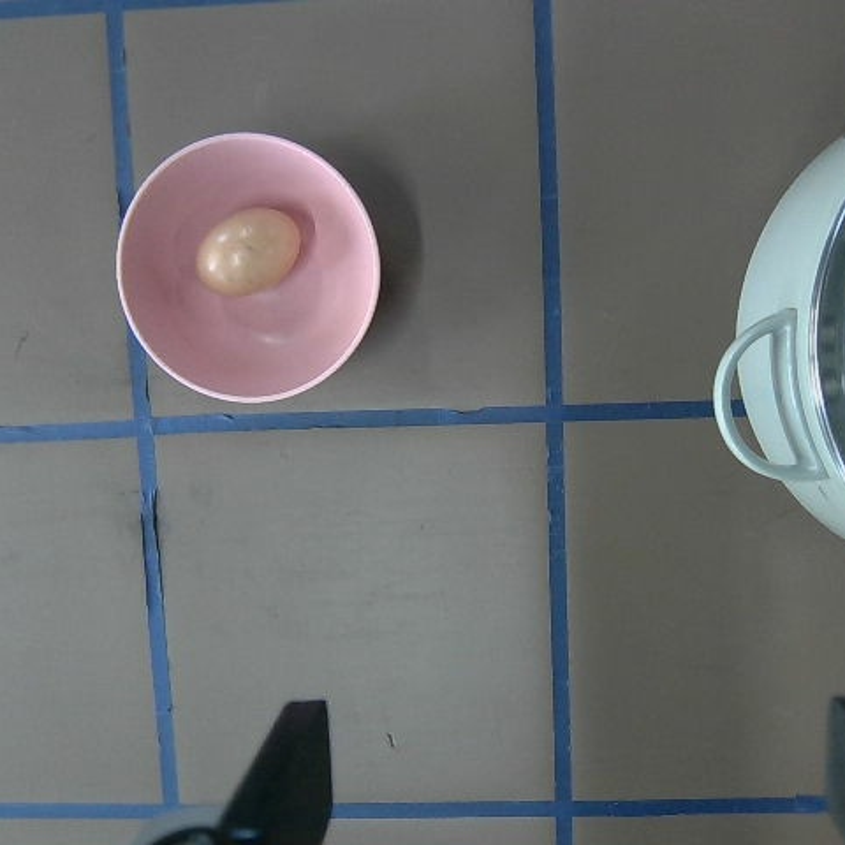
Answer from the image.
Between the bowl at [286, 352] and the egg, the tinier object in reality is the egg.
In camera directions, the bowl at [286, 352] must be moved to the egg at [250, 247] by 1.4 cm left, 5.5 cm up and 1.7 cm back.
The pot at [787, 300] is placed, relative to the bowl at [286, 352], to the right in this shot.
